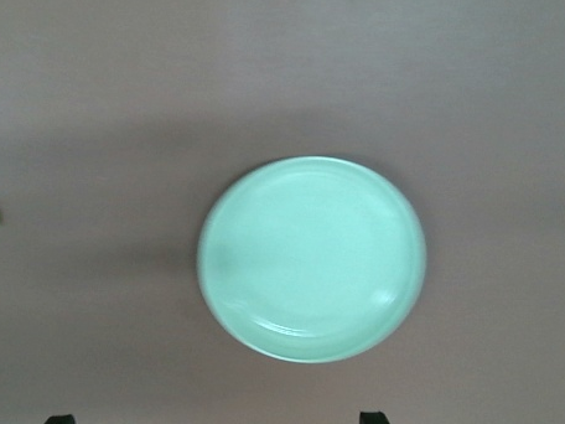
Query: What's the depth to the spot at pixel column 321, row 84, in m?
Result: approximately 0.416 metres
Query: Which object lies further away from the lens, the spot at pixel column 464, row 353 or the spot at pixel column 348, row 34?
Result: the spot at pixel column 464, row 353
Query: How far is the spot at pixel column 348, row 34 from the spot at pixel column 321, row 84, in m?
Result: approximately 0.045 metres
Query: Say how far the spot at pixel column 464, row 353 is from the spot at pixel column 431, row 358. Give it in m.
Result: approximately 0.032 metres
